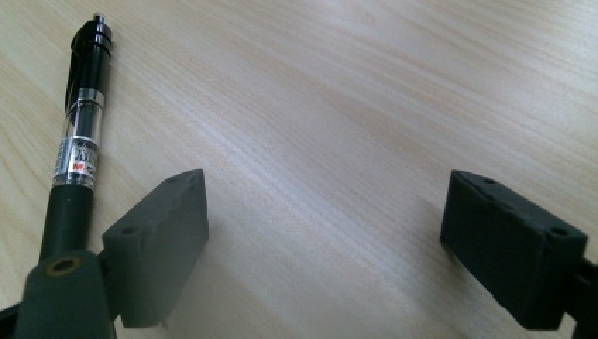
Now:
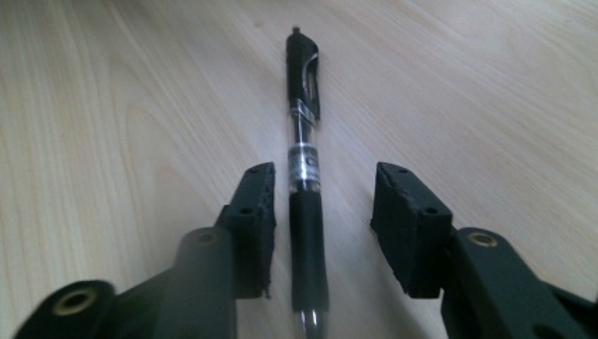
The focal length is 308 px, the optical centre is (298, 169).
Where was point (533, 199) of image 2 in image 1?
[223, 36]
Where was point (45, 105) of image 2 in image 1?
out of view
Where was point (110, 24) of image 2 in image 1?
out of view
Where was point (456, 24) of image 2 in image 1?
out of view
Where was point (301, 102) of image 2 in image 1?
moved
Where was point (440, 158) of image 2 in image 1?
[159, 25]
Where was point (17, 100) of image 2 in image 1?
out of view
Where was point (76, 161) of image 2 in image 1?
out of view
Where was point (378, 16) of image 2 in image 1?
out of view
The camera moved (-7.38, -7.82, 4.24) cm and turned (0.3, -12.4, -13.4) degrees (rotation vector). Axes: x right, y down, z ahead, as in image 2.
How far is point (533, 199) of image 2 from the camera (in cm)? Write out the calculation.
Same point in image 1: (223, 36)
Lens distortion: small
Corrected for the turn = (223, 36) rotated by (-0.3, 12.4, 13.4) degrees = (322, 34)
Parallax in x = 322 - 533 = -211 px
Pixels from centre = 322 - 298 = 24 px
Depth = (focal length * move right - pixels from centre * move ahead) / parallax = (308 * (-7.38) - 24 * 4.24) / (-211) = (-2273.04 - 101.76) / (-211) = -2374.8 / (-211) = 11.3 cm
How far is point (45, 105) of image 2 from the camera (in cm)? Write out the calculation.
Same point in image 1: out of view, so can't triangulate
Estimated depth: about 15.3 cm
